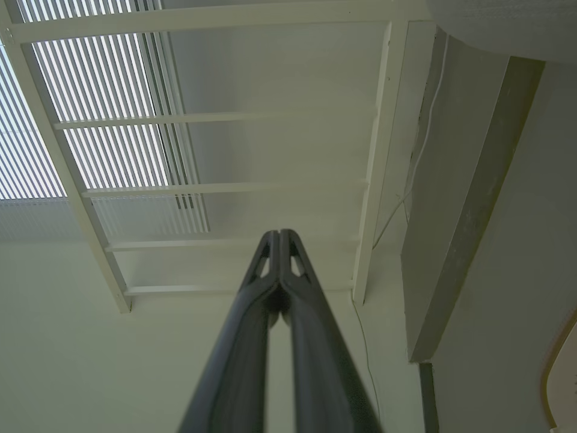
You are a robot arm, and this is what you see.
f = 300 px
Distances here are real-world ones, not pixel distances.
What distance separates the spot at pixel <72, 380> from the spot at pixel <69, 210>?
631 mm.
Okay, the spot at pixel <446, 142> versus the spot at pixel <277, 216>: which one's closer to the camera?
The spot at pixel <446, 142>.
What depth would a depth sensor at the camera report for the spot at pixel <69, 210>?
1100 mm.
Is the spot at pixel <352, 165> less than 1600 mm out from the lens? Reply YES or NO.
YES.
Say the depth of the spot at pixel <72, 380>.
956 mm.
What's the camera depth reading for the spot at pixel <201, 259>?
1058 mm.
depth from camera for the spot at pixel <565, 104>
496 mm.
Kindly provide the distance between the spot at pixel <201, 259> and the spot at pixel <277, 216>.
323 mm.
